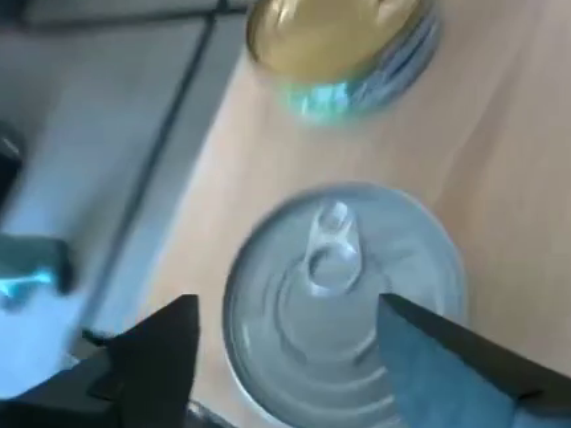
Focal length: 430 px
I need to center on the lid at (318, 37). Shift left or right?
The answer is right.
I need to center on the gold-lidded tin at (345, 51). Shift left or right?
The answer is right.
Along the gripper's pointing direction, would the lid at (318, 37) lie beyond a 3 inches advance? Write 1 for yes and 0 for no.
1
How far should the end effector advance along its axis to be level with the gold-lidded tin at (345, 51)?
It's 4.0 inches.
